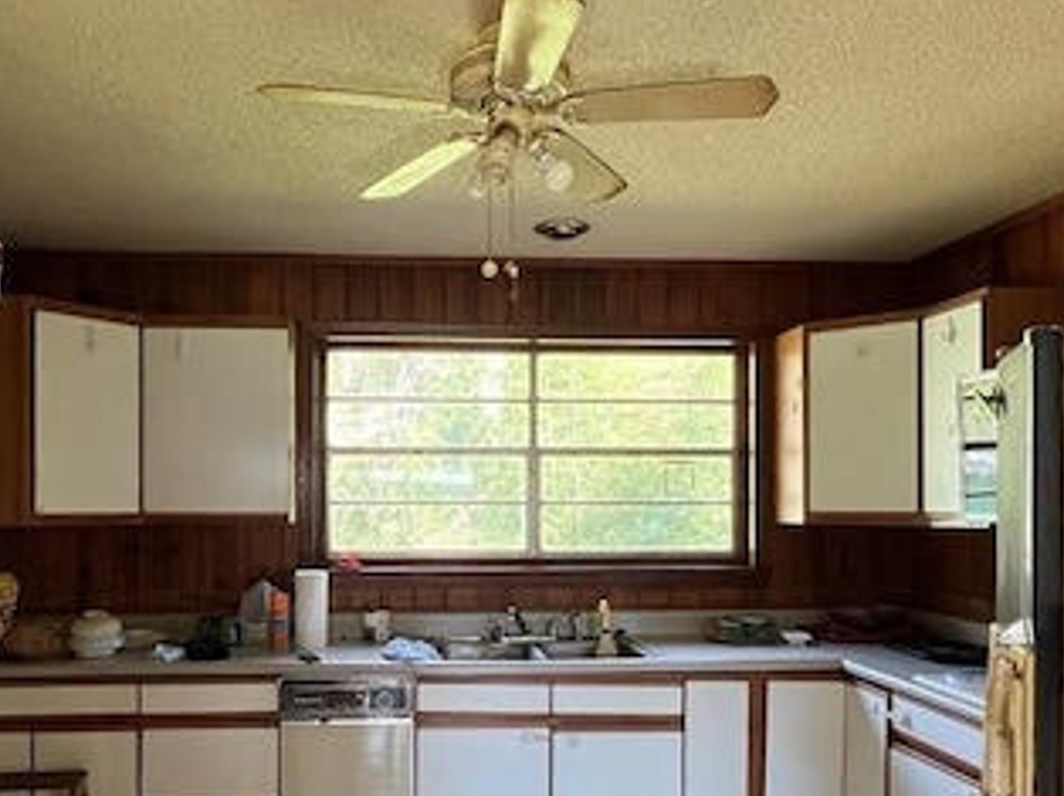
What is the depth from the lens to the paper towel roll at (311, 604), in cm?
340.8
